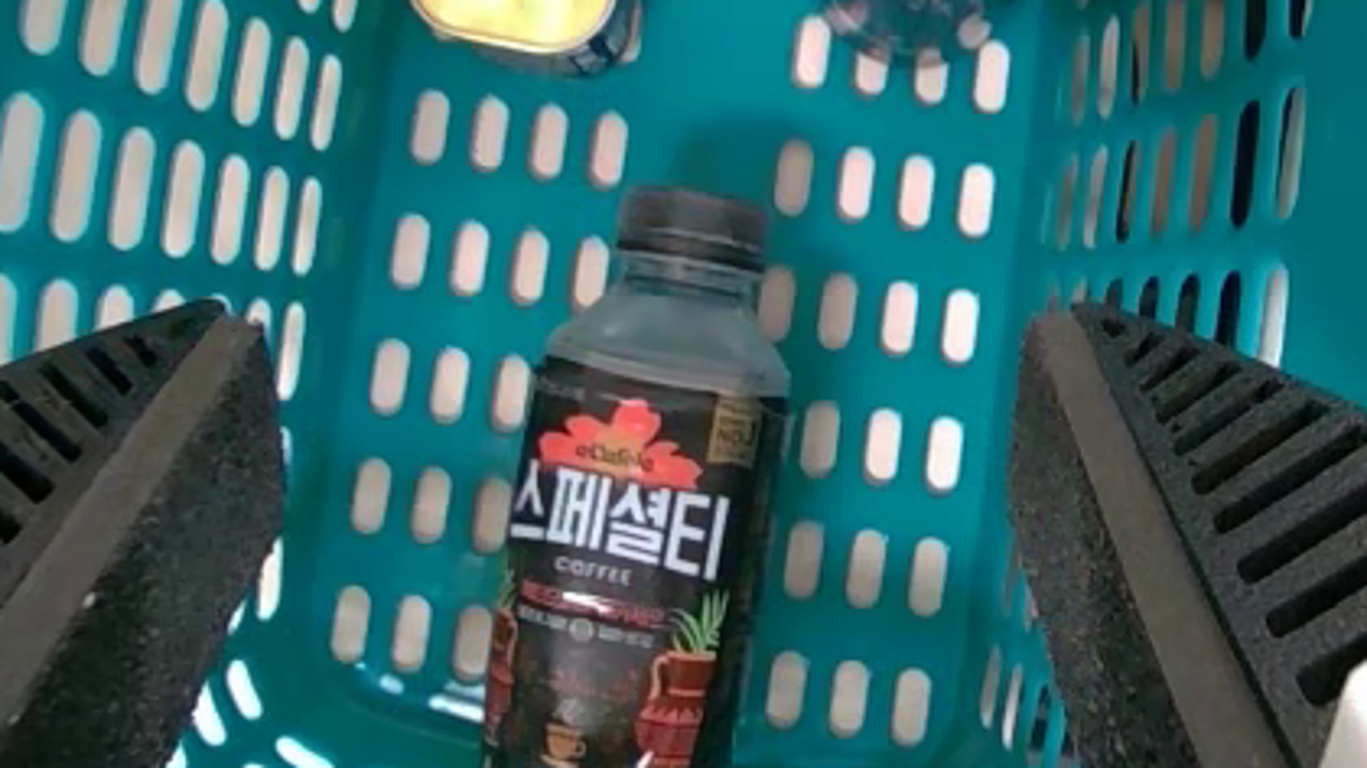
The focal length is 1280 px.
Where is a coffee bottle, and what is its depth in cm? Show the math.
Location: (633, 554)
Edges: (514, 508), (760, 550)
Apparent span = sqrt((760 - 514)**2 + (550 - 508)**2) = 250 px
Actual span ~ 6.1 cm
Distance from the camera = focal length * actual span / apparent span = 1280 * 6.1 / 250 = 31.2 cm
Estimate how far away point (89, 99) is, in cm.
25.3
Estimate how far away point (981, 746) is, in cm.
34.1
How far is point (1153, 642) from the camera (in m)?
0.079
